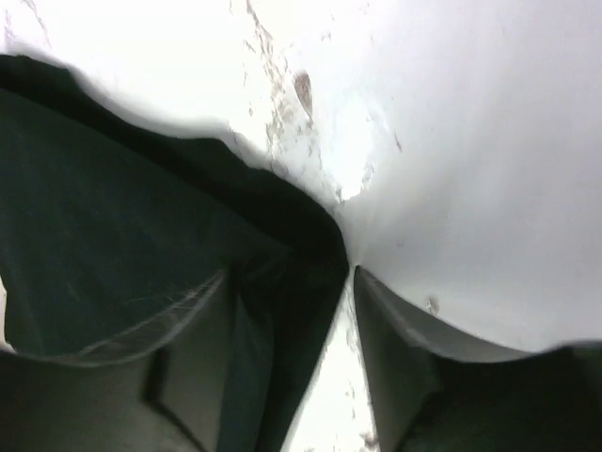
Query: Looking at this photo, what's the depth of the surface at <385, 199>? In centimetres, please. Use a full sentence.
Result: From the lens, the surface at <385, 199> is about 13.6cm away.
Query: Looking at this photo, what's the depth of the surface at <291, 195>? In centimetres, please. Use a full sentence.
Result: From the lens, the surface at <291, 195> is about 15.4cm away.
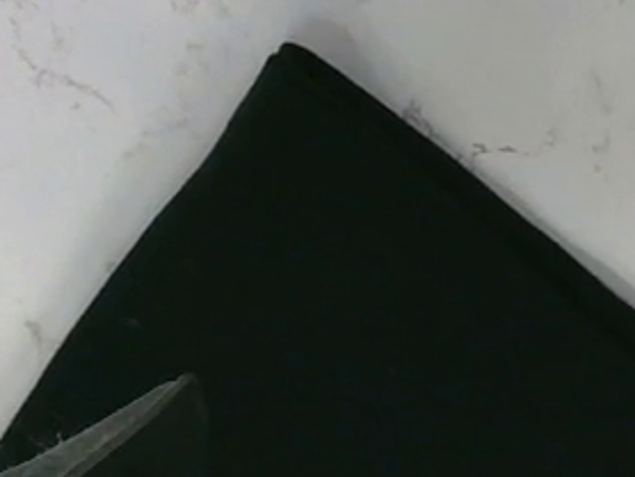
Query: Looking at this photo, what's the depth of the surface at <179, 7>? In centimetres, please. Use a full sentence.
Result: From the lens, the surface at <179, 7> is about 23.8cm away.
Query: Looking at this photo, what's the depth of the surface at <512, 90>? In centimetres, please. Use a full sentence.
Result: From the lens, the surface at <512, 90> is about 21.4cm away.
